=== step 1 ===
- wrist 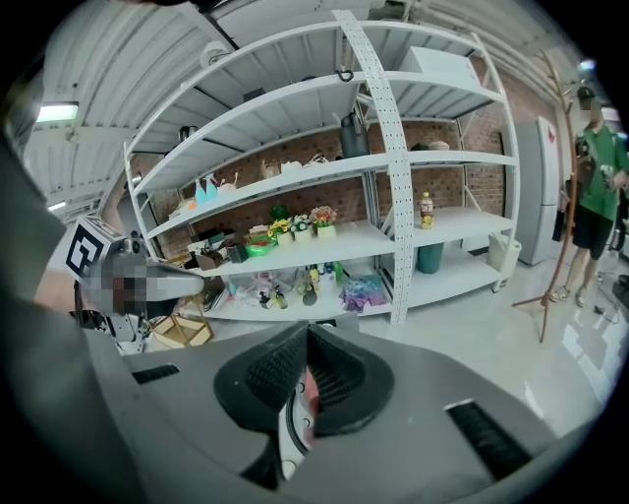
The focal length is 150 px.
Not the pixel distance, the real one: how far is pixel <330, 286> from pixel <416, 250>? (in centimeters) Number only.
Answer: 73.4
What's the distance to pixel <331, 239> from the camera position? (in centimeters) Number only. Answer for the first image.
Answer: 94.4
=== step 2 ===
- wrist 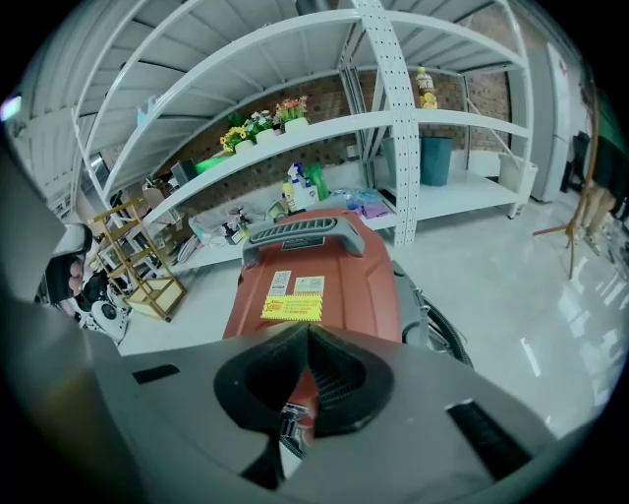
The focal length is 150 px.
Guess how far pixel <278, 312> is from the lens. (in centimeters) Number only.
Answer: 13.6
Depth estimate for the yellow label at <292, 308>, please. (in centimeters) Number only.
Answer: 13.6
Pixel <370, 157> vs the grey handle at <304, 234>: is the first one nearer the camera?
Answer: No
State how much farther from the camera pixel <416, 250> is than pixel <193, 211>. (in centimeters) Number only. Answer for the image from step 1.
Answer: 25.8
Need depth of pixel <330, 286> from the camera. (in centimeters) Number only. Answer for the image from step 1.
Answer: 104.9
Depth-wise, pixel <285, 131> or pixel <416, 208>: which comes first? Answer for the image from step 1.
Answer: pixel <285, 131>
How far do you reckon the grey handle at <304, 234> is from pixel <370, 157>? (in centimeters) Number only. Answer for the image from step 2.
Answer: 107.5
